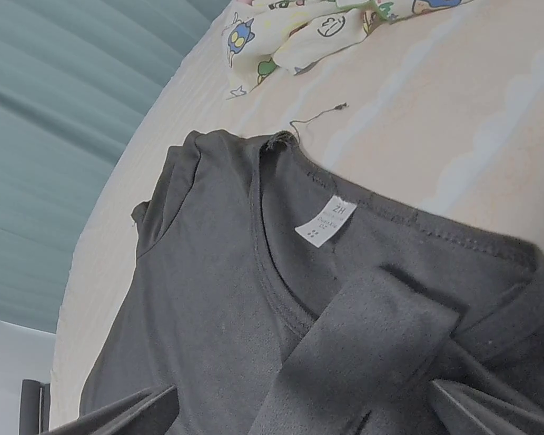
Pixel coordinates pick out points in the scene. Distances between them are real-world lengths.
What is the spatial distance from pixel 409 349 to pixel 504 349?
3.4 cm

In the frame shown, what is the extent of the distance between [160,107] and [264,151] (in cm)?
79.3

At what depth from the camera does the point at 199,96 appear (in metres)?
0.498

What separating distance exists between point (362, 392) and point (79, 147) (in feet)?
5.603

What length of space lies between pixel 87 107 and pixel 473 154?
1.626m

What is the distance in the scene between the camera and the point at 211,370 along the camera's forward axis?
164 millimetres

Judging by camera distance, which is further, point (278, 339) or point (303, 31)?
point (303, 31)

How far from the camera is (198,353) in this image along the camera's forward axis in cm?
18.1

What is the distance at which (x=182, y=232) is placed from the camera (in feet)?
0.906

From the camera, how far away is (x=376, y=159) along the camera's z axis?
0.144 meters

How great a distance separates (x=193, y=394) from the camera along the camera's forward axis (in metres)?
0.167

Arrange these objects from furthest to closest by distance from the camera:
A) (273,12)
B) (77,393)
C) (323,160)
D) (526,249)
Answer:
1. (77,393)
2. (273,12)
3. (323,160)
4. (526,249)

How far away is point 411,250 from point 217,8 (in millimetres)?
1559

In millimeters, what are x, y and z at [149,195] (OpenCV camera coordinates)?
(-207, -41, 447)

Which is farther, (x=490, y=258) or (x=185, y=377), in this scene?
(x=185, y=377)

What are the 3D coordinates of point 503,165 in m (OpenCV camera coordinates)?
(0.098, -0.026, 0.094)

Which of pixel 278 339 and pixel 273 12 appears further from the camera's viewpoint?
pixel 273 12

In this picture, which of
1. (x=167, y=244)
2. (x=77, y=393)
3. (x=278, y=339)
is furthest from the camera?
(x=77, y=393)

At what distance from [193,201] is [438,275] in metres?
0.244

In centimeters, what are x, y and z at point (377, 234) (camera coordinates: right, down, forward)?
(5.0, 0.7, 12.4)

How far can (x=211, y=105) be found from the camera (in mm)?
403

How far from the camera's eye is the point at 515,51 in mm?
105

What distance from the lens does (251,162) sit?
0.688 feet
